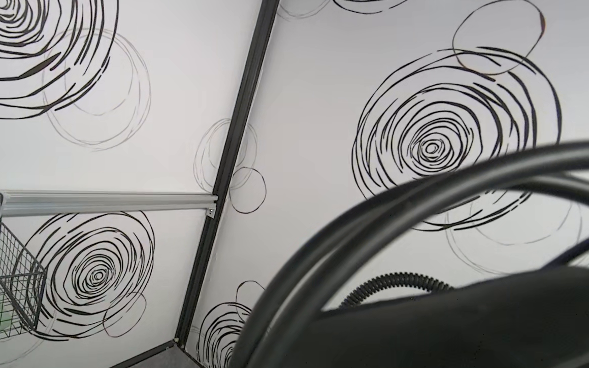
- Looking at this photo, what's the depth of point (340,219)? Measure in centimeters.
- It's 7.2 cm away.
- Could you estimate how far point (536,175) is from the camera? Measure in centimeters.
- I'd estimate 8.2 cm.
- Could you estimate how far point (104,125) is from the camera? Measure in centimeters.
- The depth is 58.4 cm.
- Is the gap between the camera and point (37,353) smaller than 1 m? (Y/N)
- Y
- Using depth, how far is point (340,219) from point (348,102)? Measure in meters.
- Estimated: 0.739 m.
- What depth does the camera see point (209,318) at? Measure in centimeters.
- That's 93.2 cm.
